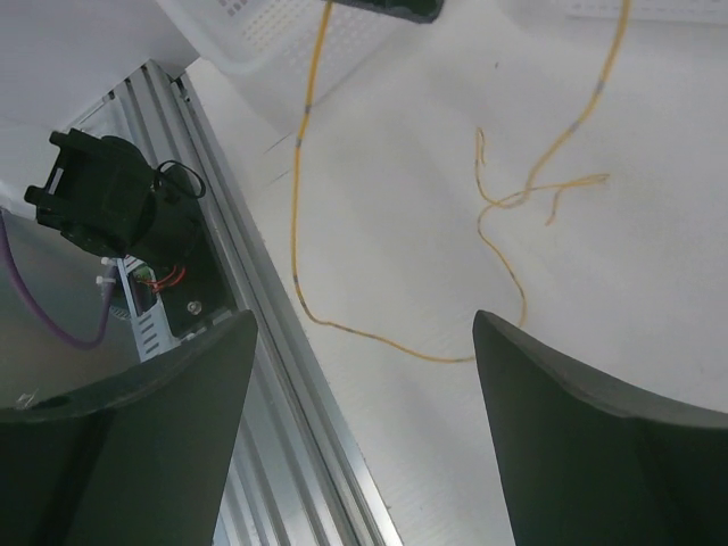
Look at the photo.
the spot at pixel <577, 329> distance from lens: 0.316 m
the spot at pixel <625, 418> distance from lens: 0.068 m
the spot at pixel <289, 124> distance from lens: 0.470 m
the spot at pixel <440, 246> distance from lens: 0.369 m
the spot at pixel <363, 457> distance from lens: 0.337 m
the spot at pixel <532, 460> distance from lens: 0.100 m
